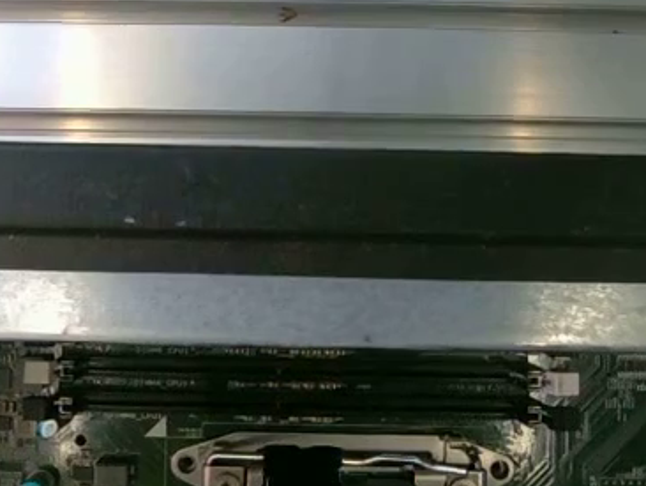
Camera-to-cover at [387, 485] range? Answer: Judging by eye, the cover at [387, 485] is 21.1cm from the camera.
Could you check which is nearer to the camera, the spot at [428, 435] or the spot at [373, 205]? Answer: Between the spot at [373, 205] and the spot at [428, 435], the nearer to the camera turns out to be the spot at [373, 205].
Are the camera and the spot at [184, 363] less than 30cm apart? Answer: yes
